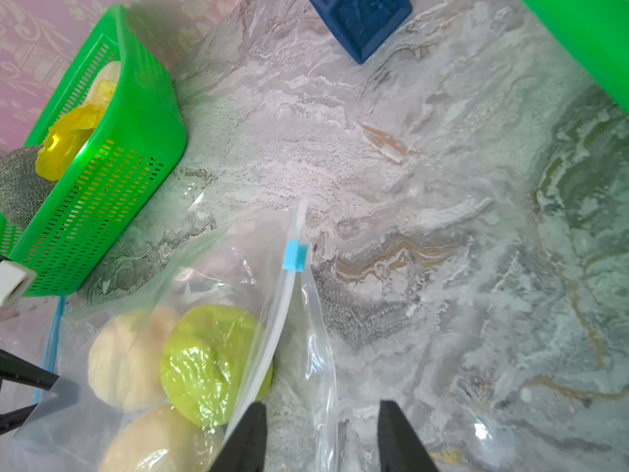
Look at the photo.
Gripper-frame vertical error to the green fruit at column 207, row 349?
0.059 meters down
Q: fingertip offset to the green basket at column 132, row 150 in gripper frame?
0.208 meters to the left; 0.005 meters up; 0.295 meters forward
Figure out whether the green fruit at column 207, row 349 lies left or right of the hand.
left
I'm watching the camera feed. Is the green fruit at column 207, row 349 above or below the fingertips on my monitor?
above
